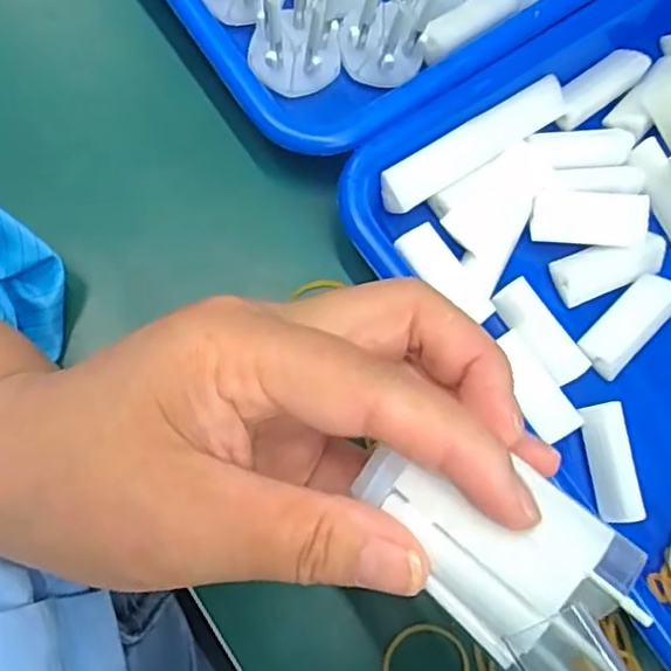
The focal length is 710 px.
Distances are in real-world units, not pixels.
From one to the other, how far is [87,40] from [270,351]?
22.8cm

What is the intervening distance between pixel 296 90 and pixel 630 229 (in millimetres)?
152

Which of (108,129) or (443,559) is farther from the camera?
(108,129)

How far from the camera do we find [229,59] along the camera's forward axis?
0.288 meters

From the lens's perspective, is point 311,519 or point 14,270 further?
point 14,270

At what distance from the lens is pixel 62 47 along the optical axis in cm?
31.2

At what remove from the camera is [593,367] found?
28.6 centimetres

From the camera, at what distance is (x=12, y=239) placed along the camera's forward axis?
10.05 inches

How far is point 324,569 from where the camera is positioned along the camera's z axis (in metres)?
0.163

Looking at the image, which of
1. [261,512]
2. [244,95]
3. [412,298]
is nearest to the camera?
[261,512]

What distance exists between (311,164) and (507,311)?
0.345ft

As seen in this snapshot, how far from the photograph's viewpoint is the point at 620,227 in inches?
11.54

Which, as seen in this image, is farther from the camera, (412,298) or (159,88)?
(159,88)

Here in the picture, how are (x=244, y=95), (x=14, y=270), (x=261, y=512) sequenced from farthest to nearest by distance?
(x=244, y=95) > (x=14, y=270) > (x=261, y=512)

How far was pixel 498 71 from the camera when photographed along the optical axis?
11.59 inches

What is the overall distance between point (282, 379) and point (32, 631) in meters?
0.118

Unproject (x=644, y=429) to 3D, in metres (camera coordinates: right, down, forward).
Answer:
(0.125, 0.038, 0.286)

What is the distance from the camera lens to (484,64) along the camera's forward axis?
0.295 m

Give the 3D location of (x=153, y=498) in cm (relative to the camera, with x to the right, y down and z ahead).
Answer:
(-3.9, 3.5, 15.3)

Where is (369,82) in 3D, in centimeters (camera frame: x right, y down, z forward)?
(1.5, -11.0, 30.8)

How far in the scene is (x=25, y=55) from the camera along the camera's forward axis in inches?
12.20

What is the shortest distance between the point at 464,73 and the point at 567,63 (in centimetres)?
5.1
